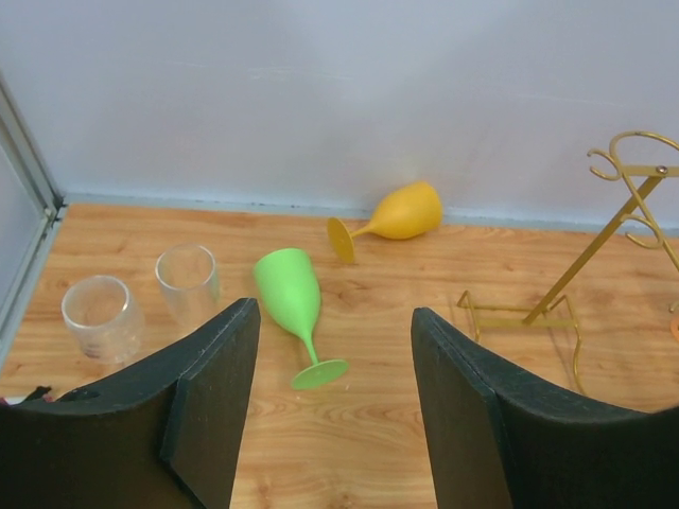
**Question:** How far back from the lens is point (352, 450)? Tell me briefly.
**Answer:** I'd say 54.3 centimetres.

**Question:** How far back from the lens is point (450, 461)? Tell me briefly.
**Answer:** I'd say 9.9 centimetres.

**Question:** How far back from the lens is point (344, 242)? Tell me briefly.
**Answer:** I'd say 68.9 centimetres.

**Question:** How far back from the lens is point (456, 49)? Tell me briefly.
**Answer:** I'd say 58.2 centimetres.

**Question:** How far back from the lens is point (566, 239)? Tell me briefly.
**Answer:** I'd say 81.2 centimetres.

